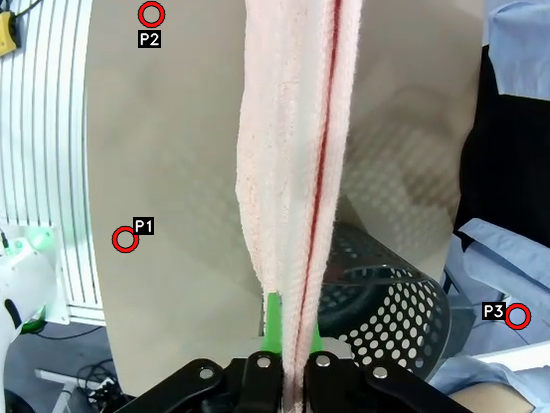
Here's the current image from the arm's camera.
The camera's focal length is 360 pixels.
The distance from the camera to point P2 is 0.43 metres.
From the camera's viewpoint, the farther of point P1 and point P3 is point P3.
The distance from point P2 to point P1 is 0.34 metres.
